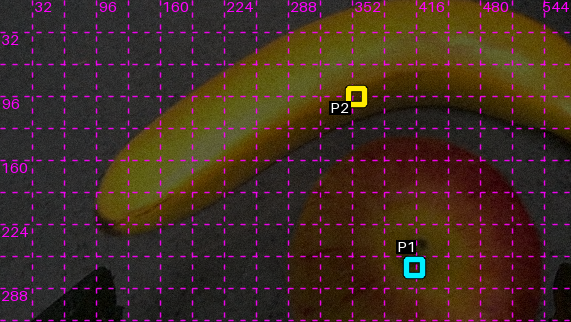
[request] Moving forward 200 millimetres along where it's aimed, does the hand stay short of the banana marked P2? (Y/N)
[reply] N
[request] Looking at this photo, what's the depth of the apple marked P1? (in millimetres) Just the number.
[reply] 125
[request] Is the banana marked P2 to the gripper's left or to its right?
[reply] right
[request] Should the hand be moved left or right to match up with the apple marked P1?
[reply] right
